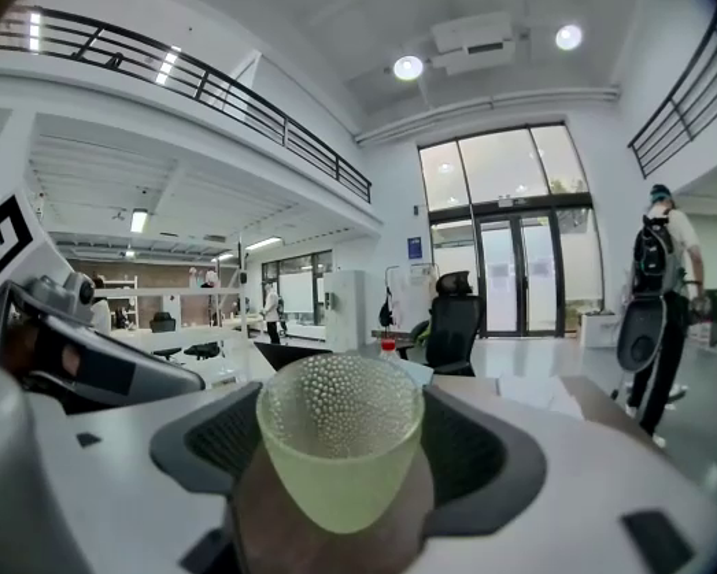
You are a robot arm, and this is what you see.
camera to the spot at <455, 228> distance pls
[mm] That's 3949 mm.
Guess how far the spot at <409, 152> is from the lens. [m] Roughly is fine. I'd say 4.08 m.
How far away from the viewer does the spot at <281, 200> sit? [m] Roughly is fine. 3.03 m.
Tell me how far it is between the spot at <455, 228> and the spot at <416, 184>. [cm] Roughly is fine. Just about 123 cm.
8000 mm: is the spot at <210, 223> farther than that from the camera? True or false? False
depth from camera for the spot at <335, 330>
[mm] I'd estimate 4365 mm.
